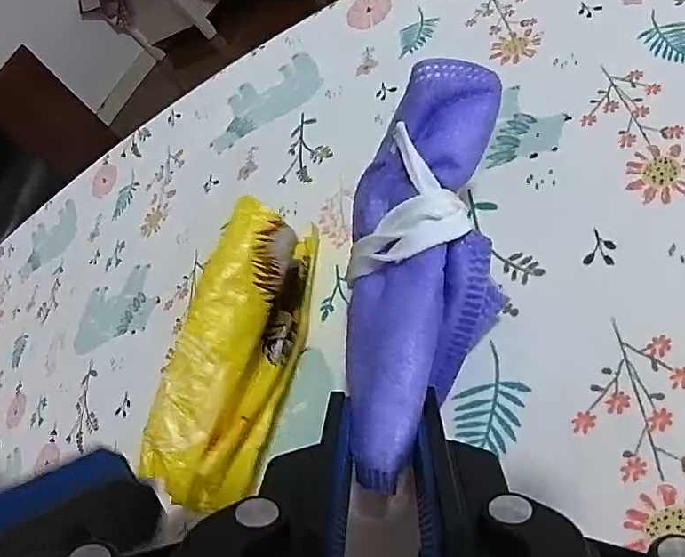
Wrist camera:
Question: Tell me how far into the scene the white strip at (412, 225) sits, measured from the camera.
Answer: Somewhere near 4.5 inches.

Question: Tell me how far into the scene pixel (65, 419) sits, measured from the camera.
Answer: Somewhere near 8.8 inches.

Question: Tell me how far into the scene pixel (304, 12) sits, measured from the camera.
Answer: Somewhere near 61.4 inches.

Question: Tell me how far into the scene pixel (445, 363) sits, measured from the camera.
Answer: Somewhere near 4.8 inches.

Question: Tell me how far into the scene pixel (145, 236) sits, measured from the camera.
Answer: Somewhere near 10.2 inches.

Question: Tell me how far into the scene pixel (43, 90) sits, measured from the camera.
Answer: Somewhere near 43.6 inches.

